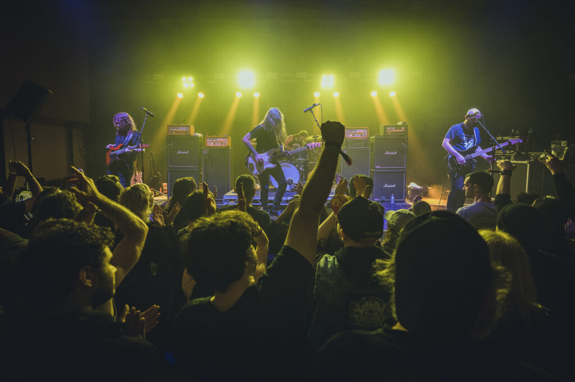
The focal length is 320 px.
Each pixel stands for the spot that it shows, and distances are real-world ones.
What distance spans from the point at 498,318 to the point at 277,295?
48 centimetres

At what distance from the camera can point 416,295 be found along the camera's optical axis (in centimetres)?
64

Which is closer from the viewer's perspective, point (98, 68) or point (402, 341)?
point (402, 341)

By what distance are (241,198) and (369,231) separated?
2.10 ft

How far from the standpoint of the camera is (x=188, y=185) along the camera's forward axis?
2926 mm

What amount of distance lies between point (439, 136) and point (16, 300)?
1172 cm

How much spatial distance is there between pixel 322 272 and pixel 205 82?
33.7 ft

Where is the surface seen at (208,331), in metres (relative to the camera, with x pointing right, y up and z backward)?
(-0.20, -0.36, -0.83)

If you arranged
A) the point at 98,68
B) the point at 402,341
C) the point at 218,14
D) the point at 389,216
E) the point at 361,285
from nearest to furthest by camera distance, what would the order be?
the point at 402,341, the point at 361,285, the point at 389,216, the point at 218,14, the point at 98,68

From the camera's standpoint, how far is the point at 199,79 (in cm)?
1011

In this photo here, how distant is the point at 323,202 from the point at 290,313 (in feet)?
0.96

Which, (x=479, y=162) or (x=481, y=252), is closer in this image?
(x=481, y=252)

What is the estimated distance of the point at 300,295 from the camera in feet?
2.58

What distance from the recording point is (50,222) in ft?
3.47

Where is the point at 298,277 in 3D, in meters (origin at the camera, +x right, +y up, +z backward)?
(0.03, -0.21, -0.79)

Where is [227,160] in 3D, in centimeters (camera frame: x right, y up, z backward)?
(-149, 76, -792)

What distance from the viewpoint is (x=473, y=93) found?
941cm

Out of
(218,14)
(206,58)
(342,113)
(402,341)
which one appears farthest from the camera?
(342,113)

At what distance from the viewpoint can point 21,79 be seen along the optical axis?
22.4 feet

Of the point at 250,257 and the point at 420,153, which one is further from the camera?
the point at 420,153

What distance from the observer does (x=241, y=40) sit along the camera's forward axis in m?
7.77

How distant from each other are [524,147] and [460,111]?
12.7 ft

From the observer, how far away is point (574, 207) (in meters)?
2.33
